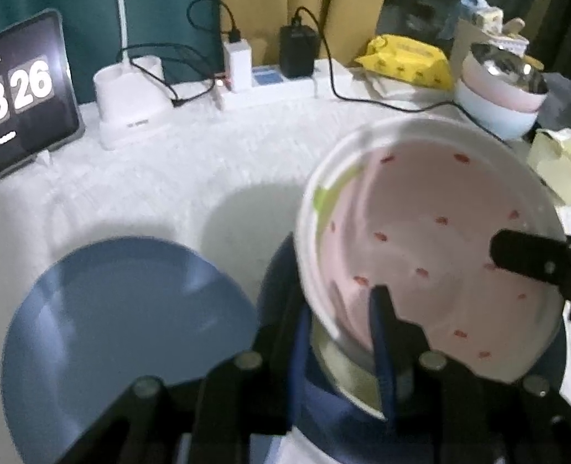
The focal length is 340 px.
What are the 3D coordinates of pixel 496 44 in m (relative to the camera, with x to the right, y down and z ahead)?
(0.301, -0.276, 0.370)

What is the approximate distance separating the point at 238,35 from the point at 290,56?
0.073 metres

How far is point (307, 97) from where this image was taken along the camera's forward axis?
1.397ft

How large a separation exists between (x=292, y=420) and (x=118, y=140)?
37.7 cm

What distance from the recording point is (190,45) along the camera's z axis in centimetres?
41.3

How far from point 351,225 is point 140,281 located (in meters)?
0.148

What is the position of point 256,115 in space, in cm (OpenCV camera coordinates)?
(-3.8, -14.1, 39.6)

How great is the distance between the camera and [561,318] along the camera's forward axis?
0.103 meters

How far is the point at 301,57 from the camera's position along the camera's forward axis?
15.43 inches

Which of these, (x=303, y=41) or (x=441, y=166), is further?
(x=303, y=41)

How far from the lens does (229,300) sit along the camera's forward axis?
201 millimetres

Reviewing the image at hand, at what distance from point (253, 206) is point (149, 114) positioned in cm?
20.2

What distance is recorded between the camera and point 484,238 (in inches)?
6.07

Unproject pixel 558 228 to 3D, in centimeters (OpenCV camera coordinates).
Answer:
(12.3, 0.0, 11.8)

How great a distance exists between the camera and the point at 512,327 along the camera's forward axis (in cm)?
12.5

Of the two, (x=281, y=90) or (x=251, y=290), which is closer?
(x=251, y=290)

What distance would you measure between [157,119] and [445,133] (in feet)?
1.135

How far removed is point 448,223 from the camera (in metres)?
0.162

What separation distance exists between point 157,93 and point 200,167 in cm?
13.6

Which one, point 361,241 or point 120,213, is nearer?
point 361,241

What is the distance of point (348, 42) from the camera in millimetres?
441

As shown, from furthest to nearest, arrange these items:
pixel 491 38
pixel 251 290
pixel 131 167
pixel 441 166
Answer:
1. pixel 491 38
2. pixel 131 167
3. pixel 251 290
4. pixel 441 166

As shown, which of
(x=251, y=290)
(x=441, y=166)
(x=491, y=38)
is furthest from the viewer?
(x=491, y=38)
